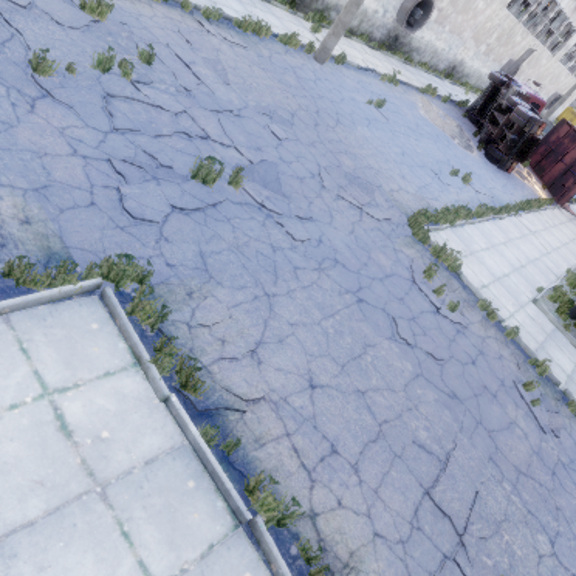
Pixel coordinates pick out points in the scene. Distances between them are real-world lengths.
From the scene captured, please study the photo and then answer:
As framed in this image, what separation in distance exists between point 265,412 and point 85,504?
227cm

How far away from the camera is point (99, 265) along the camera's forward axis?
6070 mm

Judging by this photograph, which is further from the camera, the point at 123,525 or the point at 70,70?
the point at 70,70

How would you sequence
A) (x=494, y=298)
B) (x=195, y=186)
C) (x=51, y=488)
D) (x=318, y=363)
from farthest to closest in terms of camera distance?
1. (x=494, y=298)
2. (x=195, y=186)
3. (x=318, y=363)
4. (x=51, y=488)

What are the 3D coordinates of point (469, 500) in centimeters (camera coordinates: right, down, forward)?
(260, 303, 688)

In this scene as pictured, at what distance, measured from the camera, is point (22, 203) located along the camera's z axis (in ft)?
20.1

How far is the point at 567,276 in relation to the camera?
17.5 metres

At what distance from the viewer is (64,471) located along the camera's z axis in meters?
4.38

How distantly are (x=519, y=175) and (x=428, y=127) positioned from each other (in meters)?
8.13

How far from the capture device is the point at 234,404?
5.74 metres

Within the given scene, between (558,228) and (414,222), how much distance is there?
14342 mm

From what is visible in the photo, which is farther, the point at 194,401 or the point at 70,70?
the point at 70,70

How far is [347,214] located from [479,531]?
22.2 feet

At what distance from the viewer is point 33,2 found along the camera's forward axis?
9.50 m

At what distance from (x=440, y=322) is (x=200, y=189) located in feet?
17.8

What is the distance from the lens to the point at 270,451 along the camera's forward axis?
5.66 metres

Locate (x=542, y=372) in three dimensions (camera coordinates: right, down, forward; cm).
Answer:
(579, 192, 1092)

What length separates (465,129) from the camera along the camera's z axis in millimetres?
26140

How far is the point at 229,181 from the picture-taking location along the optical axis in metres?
8.93

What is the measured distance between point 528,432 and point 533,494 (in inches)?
57.9

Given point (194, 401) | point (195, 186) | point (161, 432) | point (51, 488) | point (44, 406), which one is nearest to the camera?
point (51, 488)

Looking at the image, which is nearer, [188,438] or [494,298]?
[188,438]

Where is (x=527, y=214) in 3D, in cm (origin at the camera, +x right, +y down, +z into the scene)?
(1046, -319, 2112)
